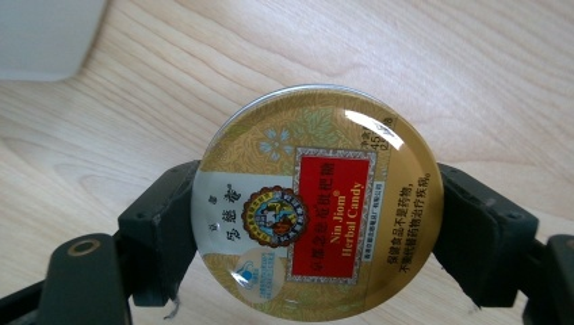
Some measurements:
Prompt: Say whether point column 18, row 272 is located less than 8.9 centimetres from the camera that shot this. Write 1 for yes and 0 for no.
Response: 0

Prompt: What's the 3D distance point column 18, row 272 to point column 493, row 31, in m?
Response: My estimate is 0.306 metres.

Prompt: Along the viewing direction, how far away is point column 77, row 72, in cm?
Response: Depth: 15.7 centimetres.

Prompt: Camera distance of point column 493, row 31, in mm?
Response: The depth is 143 millimetres.

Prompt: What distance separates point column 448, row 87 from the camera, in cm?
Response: 14.9 centimetres or so.

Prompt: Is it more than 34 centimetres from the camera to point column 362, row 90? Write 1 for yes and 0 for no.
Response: 0

